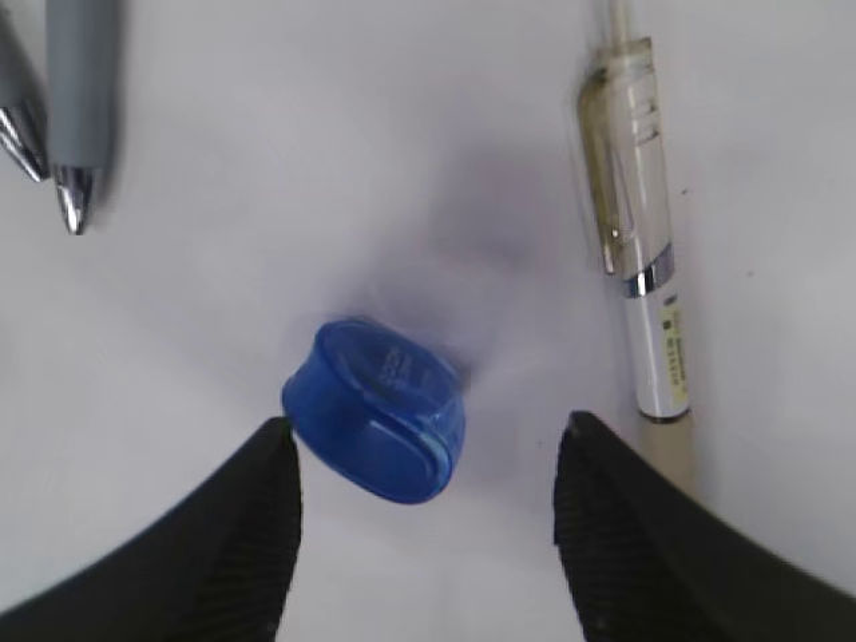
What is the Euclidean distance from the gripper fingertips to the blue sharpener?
1.2 cm
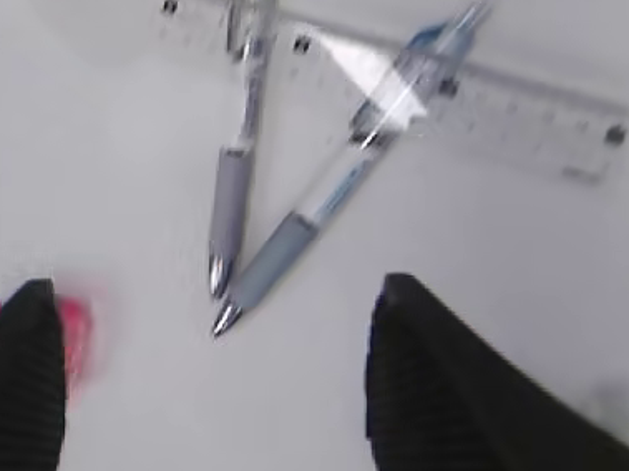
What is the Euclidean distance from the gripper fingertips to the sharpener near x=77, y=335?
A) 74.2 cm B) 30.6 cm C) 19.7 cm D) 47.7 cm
C) 19.7 cm
